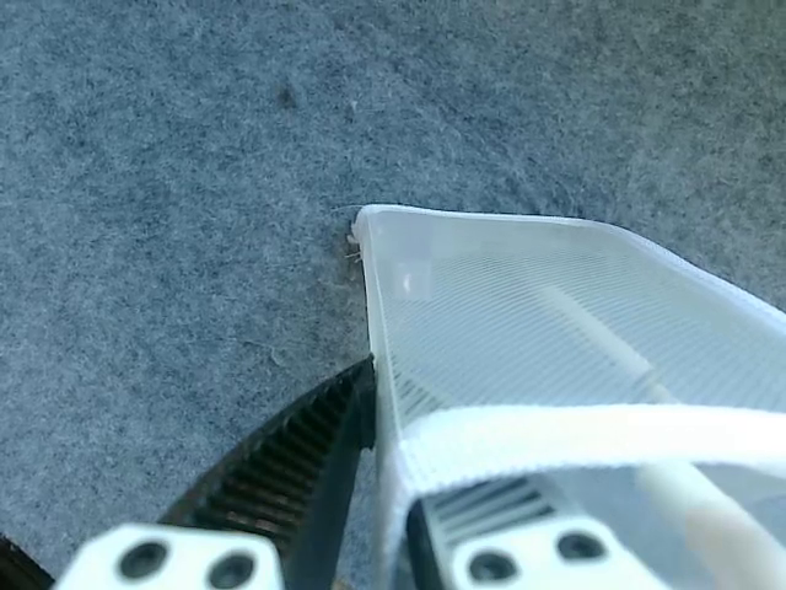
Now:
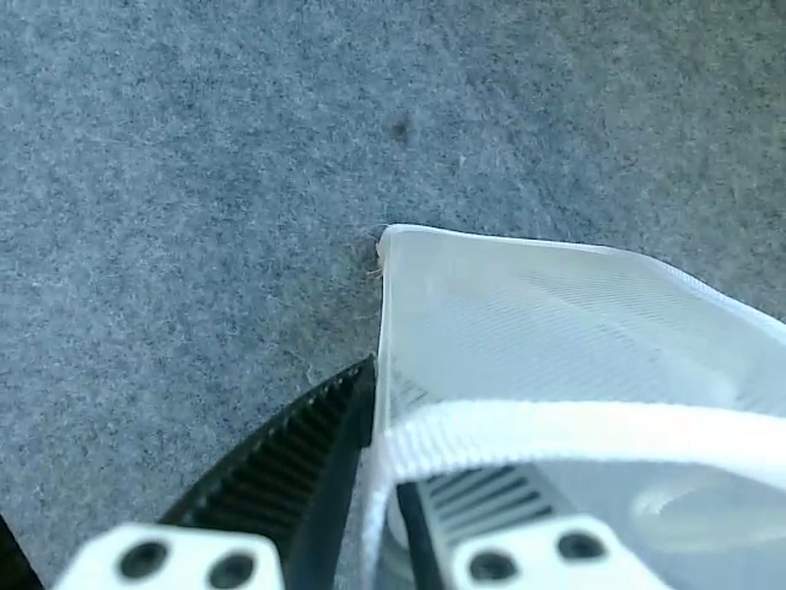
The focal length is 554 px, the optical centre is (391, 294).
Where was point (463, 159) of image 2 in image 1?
[355, 103]
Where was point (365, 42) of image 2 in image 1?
[225, 23]
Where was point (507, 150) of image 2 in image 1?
[397, 80]
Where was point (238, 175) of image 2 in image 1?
[147, 192]
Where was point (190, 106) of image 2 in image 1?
[82, 142]
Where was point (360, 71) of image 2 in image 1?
[229, 54]
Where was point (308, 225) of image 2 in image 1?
[228, 217]
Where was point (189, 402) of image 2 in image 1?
[173, 416]
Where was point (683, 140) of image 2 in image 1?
[568, 10]
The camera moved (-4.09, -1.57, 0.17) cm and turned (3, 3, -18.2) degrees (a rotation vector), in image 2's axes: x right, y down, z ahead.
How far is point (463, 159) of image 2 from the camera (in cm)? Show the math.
In image 1: (355, 103)
Lens distortion: small
Corrected for the turn = (355, 103) rotated by (-3, -3, 18.2) degrees = (383, 128)
Disparity in x = 383 - 463 = -80 px
Pixels from centre = 383 - 391 = -8 px
Depth = (focal length * move right - pixels from centre * move ahead) / disparity = (554 * (-4.09) - (-8) * 0.17) / (-80) = (-2265.86 - (-1.36)) / (-80) = -2264.5 / (-80) = 28.3 cm
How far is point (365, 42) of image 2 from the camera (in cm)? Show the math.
In image 1: (225, 23)
Lens distortion: small
Corrected for the turn = (225, 23) rotated by (-3, -3, 18.2) degrees = (286, 13)
Disparity in x = 286 - 365 = -79 px
Pixels from centre = 286 - 391 = -105 px
Depth = (focal length * move right - pixels from centre * move ahead) / disparity = (554 * (-4.09) - (-105) * 0.17) / (-79) = (-2265.86 - (-17.85)) / (-79) = -2248.01 / (-79) = 28.5 cm
